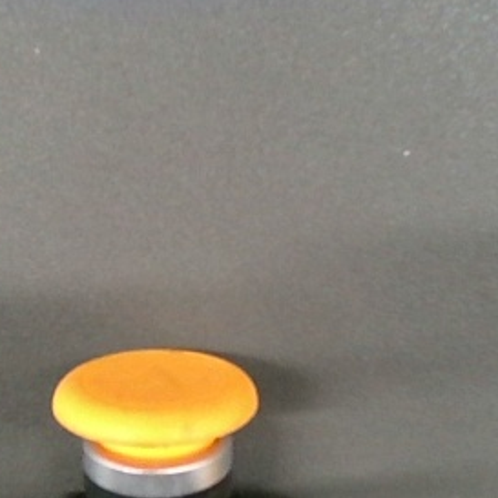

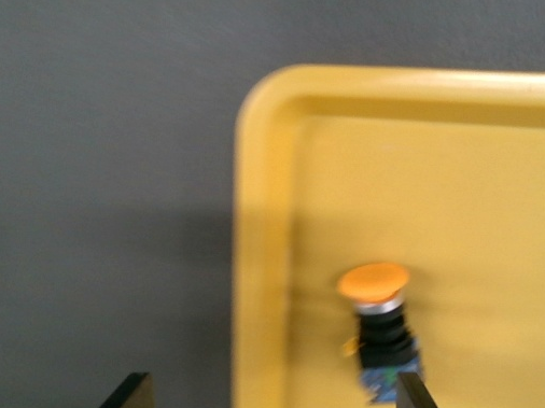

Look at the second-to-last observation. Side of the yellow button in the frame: left.
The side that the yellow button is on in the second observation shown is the right.
